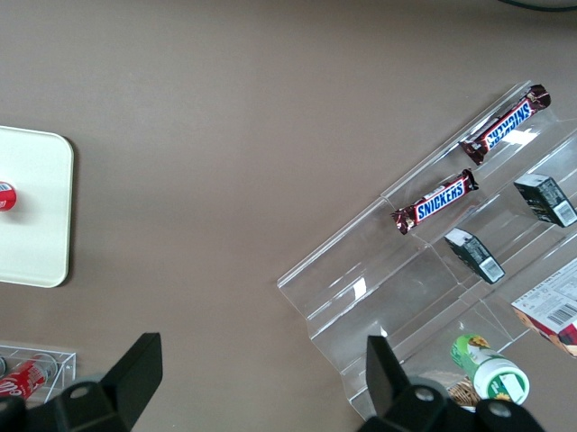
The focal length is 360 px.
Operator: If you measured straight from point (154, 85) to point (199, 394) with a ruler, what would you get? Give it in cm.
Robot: 53.5 centimetres
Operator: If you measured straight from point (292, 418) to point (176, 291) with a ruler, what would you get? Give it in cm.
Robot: 30.9 centimetres
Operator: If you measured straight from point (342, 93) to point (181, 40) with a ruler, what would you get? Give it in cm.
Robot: 26.2 centimetres
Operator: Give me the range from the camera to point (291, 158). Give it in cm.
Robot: 58.6 centimetres
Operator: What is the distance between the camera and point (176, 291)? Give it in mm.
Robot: 614 millimetres
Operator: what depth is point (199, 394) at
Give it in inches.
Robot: 25.2 inches
